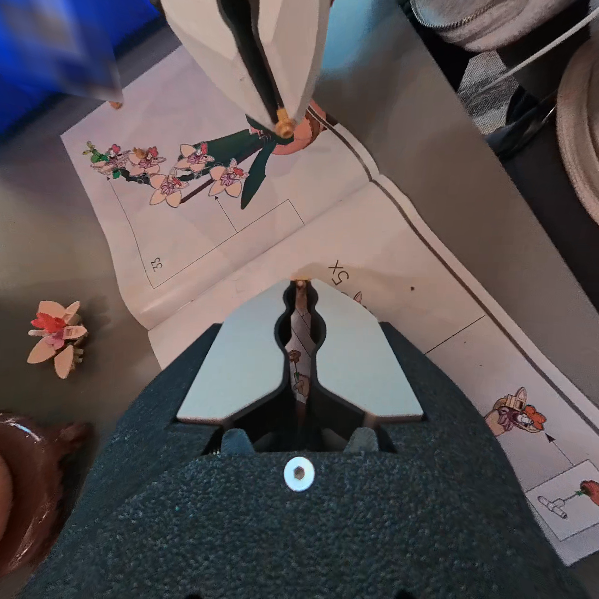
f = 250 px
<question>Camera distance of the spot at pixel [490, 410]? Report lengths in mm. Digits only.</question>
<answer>122</answer>
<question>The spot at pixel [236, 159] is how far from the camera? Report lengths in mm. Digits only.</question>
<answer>175</answer>
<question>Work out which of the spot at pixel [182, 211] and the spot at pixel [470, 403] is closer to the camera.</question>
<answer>spot at pixel [470, 403]</answer>
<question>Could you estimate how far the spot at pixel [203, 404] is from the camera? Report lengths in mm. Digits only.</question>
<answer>67</answer>
